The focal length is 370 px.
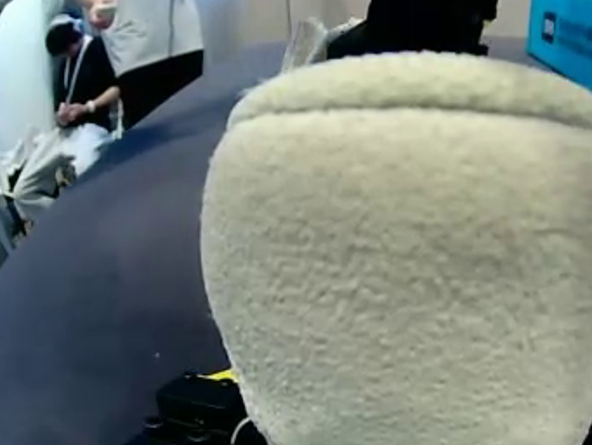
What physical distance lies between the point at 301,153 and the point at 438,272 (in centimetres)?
2.4

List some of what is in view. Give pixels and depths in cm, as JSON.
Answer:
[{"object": "white shoe", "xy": [410, 249], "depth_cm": 4.3}]

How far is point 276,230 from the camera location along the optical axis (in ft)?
0.167

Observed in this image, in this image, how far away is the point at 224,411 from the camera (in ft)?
0.232

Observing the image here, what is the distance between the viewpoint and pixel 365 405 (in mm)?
50

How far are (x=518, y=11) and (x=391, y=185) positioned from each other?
1.901 m

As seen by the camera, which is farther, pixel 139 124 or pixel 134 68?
pixel 134 68

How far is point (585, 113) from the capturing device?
0.119ft

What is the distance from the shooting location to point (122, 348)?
172 millimetres

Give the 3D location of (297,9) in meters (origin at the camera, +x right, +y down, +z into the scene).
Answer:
(-0.071, -1.091, 1.695)

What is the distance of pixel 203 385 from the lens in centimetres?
8.0

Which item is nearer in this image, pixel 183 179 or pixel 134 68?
pixel 183 179

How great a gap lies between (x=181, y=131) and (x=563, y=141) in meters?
0.431

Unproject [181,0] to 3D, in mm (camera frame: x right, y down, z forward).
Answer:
(-437, -690, 1005)

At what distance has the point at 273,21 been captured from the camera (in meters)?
1.791

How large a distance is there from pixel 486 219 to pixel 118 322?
20.5 cm

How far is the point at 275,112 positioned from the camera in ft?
0.171

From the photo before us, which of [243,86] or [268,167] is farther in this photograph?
[243,86]
